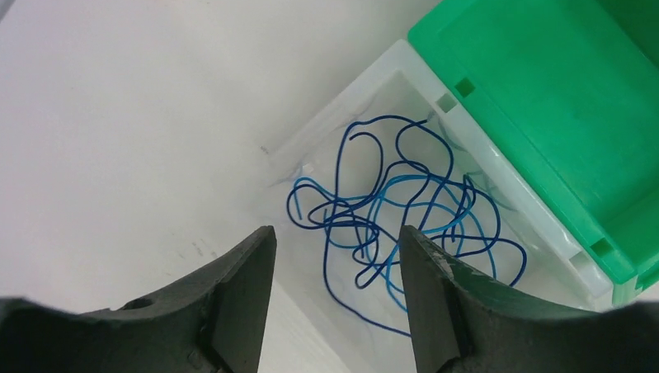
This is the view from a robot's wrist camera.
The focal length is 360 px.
Guess how far point (509, 69) is from the lens. No need to be exact. Tell me briefly.
From the lens, point (509, 69) is about 214 mm away.
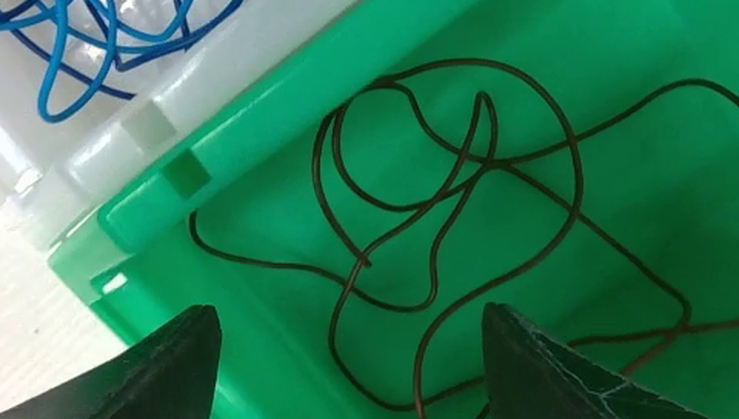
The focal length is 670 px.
Guess how far point (676, 62) is from the lens. No need to be exact. Tell me briefly.
From the lens, point (676, 62) is about 187 mm away.
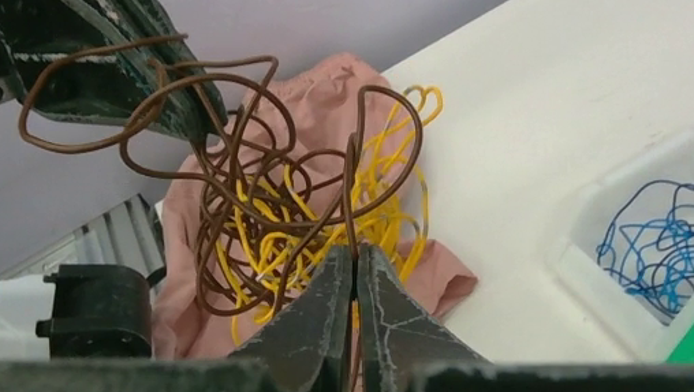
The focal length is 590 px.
Guess how far point (657, 297) is from the lens. No need to be exact. Tell me briefly.
From the lens, point (657, 297) is about 434 mm away.
